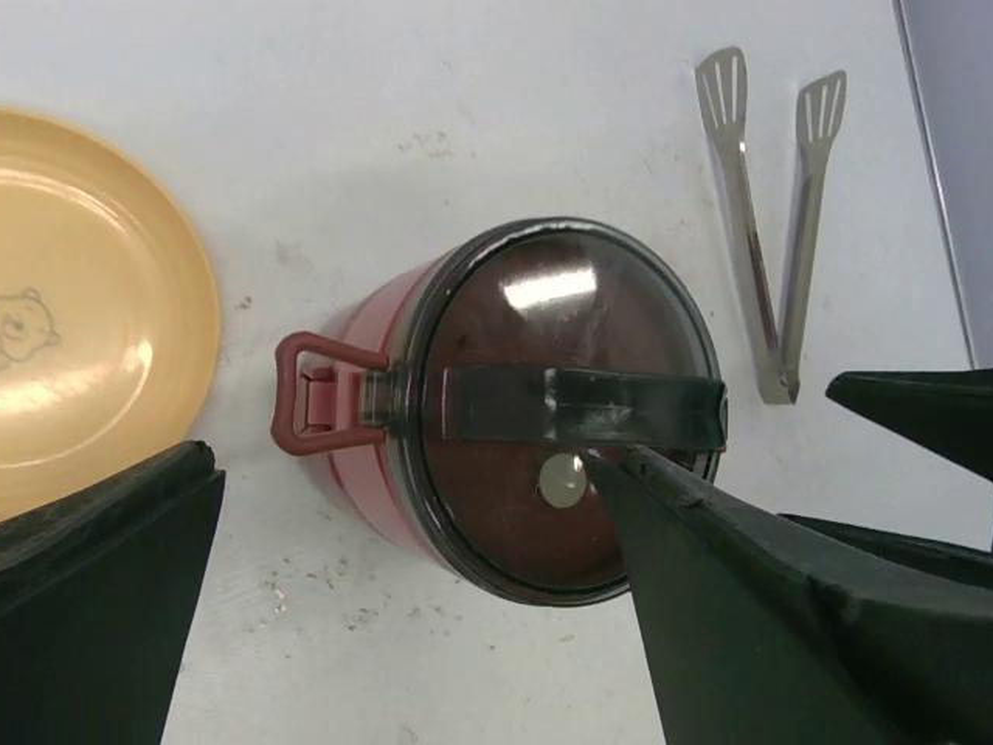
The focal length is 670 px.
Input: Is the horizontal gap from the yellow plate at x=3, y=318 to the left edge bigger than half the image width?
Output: No.
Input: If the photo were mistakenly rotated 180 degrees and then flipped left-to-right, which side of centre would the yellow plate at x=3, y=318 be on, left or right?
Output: Left.
